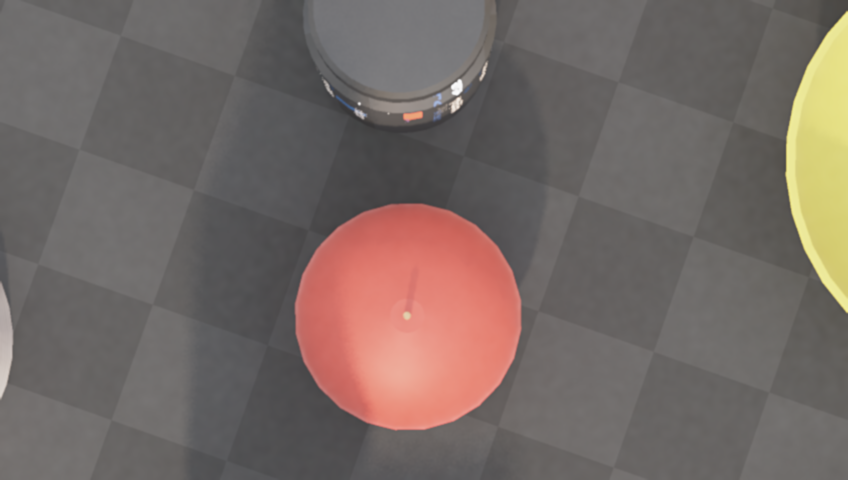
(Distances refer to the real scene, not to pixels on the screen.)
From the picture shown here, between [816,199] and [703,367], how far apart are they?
7.8 cm

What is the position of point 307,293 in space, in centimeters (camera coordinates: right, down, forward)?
(-4.1, 1.9, 68.1)

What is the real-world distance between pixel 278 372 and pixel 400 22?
6.32 inches

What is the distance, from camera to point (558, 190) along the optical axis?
2.423ft

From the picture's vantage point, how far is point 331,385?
680mm

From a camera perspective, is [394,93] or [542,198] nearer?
[394,93]

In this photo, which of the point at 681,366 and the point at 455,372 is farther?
the point at 681,366

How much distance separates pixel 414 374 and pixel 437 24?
121mm

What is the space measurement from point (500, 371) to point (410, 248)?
2.23 inches

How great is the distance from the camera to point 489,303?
2.200 ft

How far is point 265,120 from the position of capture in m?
0.740

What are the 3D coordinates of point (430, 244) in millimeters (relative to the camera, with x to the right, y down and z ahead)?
(2, 2, 669)

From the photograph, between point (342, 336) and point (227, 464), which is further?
point (227, 464)

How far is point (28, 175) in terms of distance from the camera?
0.739 metres

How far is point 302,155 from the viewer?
2.425ft

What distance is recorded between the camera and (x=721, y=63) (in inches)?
29.16

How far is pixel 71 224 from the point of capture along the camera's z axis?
73.8 cm

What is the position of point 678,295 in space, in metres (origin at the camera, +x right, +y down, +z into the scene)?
(0.098, 0.021, 0.737)

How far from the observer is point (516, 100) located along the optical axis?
0.740 m

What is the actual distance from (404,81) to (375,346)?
92mm

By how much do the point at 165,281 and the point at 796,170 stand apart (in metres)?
0.242
